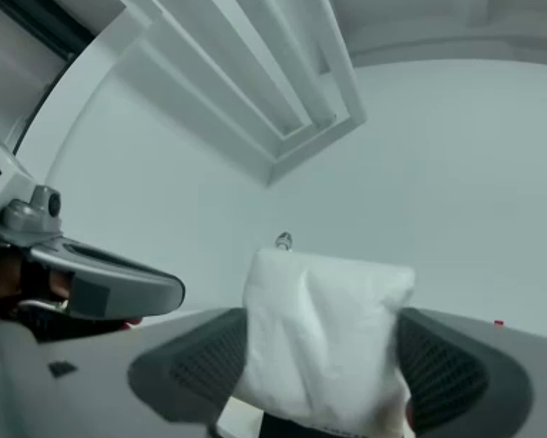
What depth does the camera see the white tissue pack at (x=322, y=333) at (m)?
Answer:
0.087 meters.
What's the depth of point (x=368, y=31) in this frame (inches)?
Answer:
The camera is 56.8 inches from point (x=368, y=31).
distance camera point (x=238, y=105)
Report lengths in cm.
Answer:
106.6 centimeters.
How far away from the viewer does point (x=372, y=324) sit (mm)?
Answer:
I'd estimate 80 millimeters.
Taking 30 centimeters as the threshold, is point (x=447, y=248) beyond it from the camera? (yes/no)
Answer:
Yes
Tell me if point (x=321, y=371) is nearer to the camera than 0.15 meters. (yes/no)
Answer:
Yes
